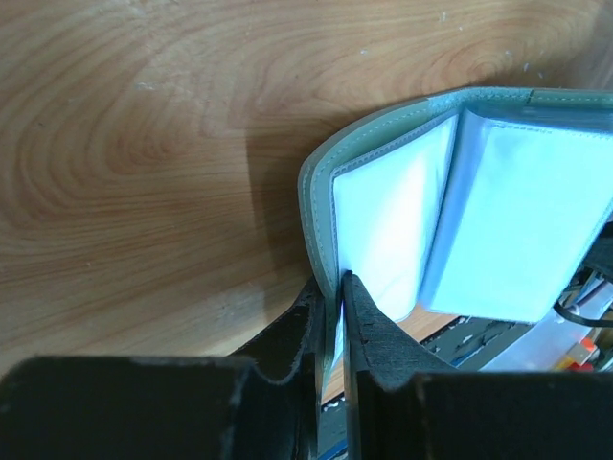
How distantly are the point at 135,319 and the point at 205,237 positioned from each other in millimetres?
30

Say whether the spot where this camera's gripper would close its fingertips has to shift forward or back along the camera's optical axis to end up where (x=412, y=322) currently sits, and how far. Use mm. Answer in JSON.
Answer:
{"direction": "forward", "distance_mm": 79}

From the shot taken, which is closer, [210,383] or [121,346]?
[210,383]

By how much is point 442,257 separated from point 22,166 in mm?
138

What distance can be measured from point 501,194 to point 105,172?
12.1 centimetres

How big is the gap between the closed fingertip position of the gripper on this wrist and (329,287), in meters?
0.022

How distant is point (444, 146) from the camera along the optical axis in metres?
0.139

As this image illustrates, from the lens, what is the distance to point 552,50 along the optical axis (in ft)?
0.499

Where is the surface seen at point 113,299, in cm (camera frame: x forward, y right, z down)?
(10.7, -4.8, 1.7)

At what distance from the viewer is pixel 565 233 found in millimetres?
146

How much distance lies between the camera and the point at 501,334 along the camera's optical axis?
35.1 centimetres

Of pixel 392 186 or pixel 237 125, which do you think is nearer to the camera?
pixel 237 125

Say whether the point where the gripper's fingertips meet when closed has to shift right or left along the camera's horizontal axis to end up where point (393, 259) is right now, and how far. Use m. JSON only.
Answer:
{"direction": "right", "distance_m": 0.022}

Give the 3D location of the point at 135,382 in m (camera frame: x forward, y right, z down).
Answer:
(0.034, -0.014, 0.012)

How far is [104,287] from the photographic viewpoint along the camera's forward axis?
4.07 inches

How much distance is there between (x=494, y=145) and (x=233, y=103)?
0.278 ft

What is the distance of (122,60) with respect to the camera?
7.8cm

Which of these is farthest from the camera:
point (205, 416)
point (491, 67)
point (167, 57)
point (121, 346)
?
point (491, 67)

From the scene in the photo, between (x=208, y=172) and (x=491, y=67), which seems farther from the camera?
(x=491, y=67)

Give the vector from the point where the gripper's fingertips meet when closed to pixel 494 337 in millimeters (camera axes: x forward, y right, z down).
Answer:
(193, 151, 74)

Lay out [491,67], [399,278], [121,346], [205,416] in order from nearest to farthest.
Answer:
1. [205,416]
2. [121,346]
3. [491,67]
4. [399,278]

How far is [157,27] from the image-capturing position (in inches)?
3.06

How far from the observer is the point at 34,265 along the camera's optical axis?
91 millimetres

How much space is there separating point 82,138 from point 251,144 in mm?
36

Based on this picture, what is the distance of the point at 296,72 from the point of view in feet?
0.323

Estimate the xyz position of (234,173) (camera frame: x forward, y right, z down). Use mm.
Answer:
(105, -18, -14)

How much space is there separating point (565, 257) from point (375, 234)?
80 mm
